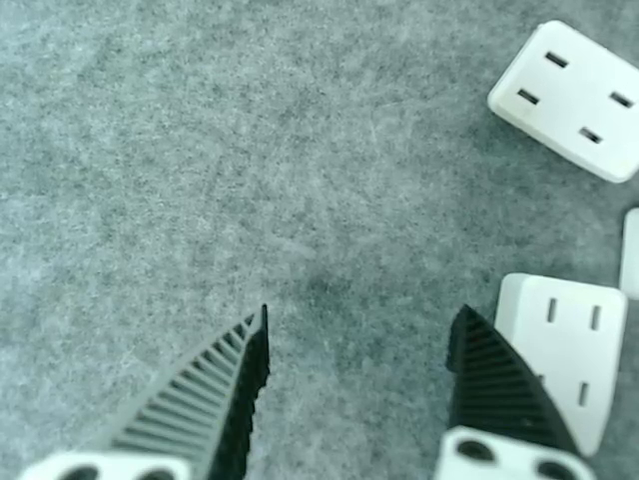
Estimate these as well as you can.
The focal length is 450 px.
How far away does the point at (112, 220) sit from the point where this was shot? -> 15.5 centimeters
Range to the point at (4, 461)? -> 14.7 centimeters
Please tell me the depth of the point at (211, 401) as seen from the camera. -> 8.8 centimeters
farther from camera: the point at (498, 371) than the point at (364, 458)? -> no
Say whether the point at (137, 440) sits closer to the lens than the point at (446, 66) does. -> yes
